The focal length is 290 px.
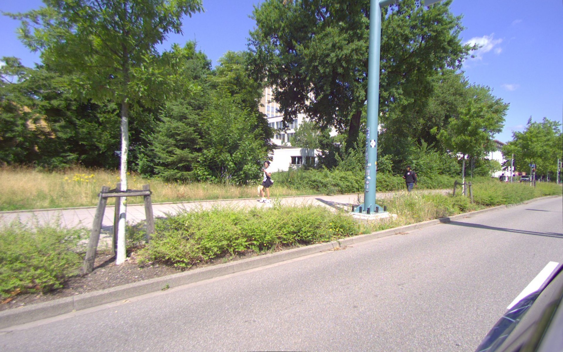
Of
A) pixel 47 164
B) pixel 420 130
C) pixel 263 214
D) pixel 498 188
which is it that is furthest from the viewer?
pixel 420 130

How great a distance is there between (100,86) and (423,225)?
838 centimetres

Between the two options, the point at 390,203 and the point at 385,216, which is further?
the point at 390,203

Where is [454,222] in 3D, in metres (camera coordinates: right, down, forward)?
(5.52, 1.50, 9.12)

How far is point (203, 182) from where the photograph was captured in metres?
12.5

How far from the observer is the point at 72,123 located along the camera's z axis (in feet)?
61.8

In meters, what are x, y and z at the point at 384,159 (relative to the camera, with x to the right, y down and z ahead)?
(7.07, -0.85, 19.29)

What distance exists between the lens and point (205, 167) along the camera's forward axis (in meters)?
15.3

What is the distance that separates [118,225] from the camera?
670 centimetres

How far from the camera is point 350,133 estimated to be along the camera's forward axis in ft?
76.3

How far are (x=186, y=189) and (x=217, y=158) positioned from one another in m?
3.49

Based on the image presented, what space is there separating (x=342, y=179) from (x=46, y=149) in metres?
18.1

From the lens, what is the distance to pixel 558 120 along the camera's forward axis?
5538cm

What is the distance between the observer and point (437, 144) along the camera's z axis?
30.7 metres

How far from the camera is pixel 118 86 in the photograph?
13.7ft

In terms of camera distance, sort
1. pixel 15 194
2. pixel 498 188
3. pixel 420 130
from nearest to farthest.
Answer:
pixel 15 194, pixel 498 188, pixel 420 130

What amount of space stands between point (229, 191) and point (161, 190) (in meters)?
2.78

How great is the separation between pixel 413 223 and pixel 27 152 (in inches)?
883

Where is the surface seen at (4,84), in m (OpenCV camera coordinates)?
(-14.90, -4.63, 15.85)

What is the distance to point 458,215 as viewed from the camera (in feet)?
33.5

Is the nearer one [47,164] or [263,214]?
[263,214]

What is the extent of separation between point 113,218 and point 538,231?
11.2m

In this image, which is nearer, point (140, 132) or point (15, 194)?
point (15, 194)
